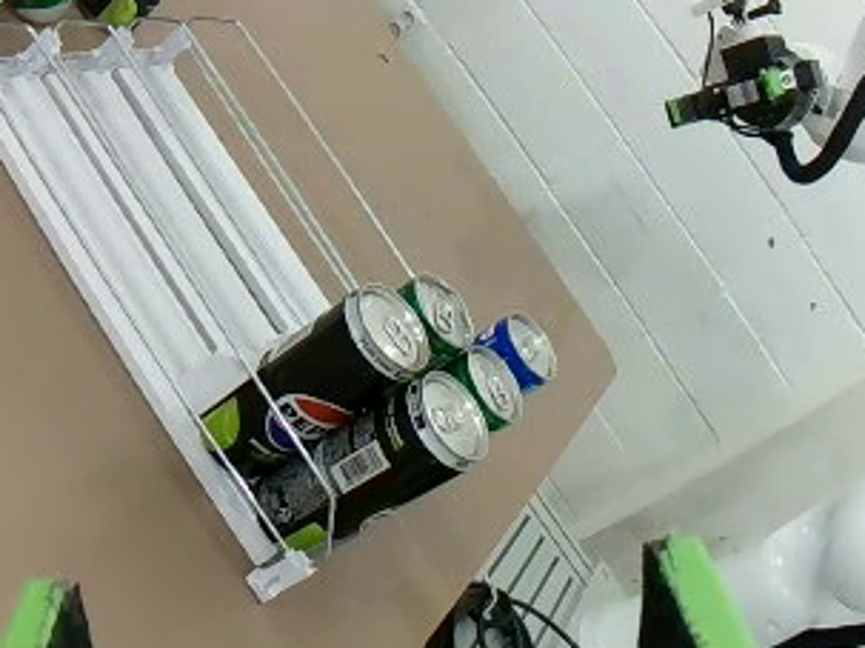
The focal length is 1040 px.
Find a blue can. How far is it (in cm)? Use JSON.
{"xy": [523, 346], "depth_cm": 67.0}
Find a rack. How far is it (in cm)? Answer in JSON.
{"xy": [167, 241], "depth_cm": 67.0}
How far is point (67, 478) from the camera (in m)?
0.509
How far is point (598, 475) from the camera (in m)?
2.252
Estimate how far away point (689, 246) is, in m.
2.079
